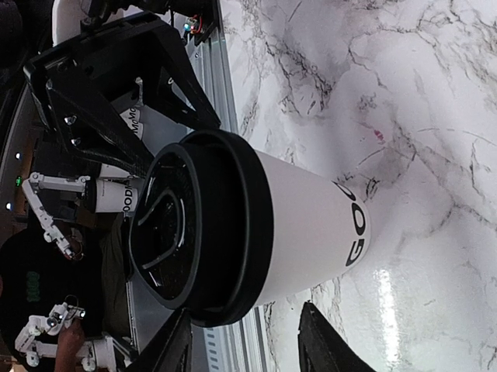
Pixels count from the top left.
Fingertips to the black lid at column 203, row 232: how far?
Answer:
The black lid at column 203, row 232 is 0.041 m away.
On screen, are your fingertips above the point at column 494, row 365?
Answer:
Yes.
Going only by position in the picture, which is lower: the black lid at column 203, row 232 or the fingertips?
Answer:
In the picture, the fingertips appear lower than the black lid at column 203, row 232.
